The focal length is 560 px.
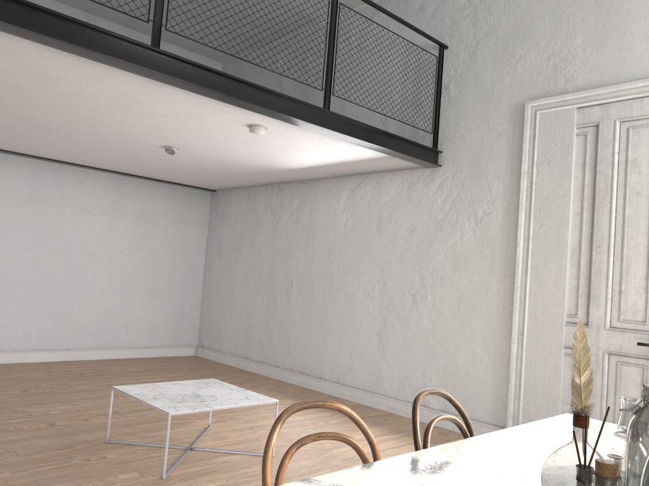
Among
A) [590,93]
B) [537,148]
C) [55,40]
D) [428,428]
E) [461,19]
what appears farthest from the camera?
[461,19]

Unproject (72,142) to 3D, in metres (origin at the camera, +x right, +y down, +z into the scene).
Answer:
(-2.55, -1.07, 5.69)

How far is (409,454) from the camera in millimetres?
1654

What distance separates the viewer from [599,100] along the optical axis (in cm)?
441

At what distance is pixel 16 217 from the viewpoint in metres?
6.66

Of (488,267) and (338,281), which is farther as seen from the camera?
(338,281)

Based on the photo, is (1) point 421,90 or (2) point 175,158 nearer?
(1) point 421,90

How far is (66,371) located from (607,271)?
566 cm

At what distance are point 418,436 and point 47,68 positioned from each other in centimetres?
319

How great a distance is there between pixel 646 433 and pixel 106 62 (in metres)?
3.23

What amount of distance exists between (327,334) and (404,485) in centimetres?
500

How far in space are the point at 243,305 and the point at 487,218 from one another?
3783 millimetres

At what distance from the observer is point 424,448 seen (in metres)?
1.79

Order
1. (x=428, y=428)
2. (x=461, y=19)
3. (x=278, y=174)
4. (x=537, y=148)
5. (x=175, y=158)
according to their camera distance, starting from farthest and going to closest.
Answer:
(x=278, y=174), (x=175, y=158), (x=461, y=19), (x=537, y=148), (x=428, y=428)

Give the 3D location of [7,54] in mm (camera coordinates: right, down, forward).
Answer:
(-1889, -1152, 3347)

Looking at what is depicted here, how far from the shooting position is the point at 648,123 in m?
4.19

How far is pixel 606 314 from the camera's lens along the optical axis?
4249 millimetres

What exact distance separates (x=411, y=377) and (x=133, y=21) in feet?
18.7

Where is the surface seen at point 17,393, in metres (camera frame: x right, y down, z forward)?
(-2.83, 1.35, 5.18)

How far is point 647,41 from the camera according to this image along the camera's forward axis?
4.21 m

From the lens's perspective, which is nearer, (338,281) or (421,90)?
(421,90)

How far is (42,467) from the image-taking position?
341 cm

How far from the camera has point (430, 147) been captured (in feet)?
18.3
